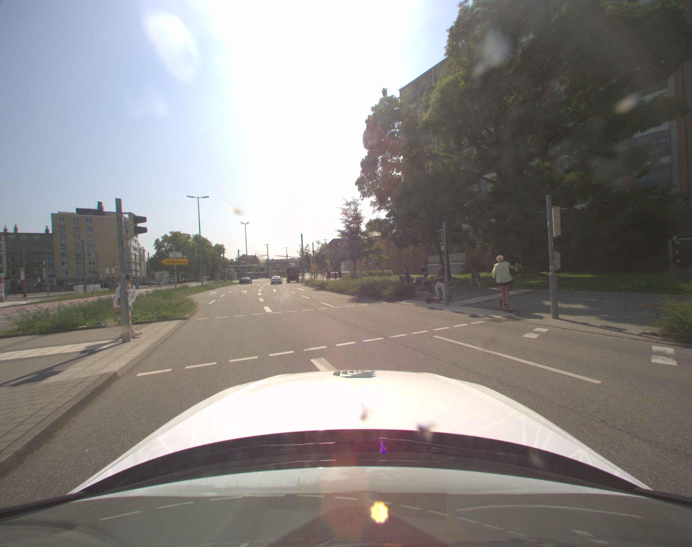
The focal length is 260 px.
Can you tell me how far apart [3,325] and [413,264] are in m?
36.8

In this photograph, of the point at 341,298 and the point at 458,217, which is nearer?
the point at 341,298

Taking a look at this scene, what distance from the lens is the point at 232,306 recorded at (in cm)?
1402

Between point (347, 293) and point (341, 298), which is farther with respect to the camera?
point (347, 293)

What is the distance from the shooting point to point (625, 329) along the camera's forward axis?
19.4ft

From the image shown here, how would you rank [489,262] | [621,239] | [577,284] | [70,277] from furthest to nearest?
[70,277], [489,262], [621,239], [577,284]

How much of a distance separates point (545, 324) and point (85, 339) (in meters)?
12.3

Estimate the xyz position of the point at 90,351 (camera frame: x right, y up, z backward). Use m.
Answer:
(-5.78, -1.74, -5.76)

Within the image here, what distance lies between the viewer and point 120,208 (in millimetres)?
6384

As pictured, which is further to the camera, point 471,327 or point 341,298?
point 341,298

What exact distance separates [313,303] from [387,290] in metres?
4.12

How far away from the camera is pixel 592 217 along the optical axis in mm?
13599

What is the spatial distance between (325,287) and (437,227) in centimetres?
1174

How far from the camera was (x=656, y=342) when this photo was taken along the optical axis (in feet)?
16.5

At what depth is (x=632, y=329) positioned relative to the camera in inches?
230

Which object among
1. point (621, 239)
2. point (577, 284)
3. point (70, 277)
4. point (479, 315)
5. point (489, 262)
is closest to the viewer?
point (479, 315)

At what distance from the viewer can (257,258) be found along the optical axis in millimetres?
56899

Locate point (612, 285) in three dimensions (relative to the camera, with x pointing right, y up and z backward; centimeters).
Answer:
(1127, -55, -1117)

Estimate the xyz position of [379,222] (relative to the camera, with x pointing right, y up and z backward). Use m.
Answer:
(2.69, 4.53, -24.22)

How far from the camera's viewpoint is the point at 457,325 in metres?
7.21

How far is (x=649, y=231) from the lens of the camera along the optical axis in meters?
16.6

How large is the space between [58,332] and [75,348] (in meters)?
3.34

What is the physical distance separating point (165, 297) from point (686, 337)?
2344 centimetres
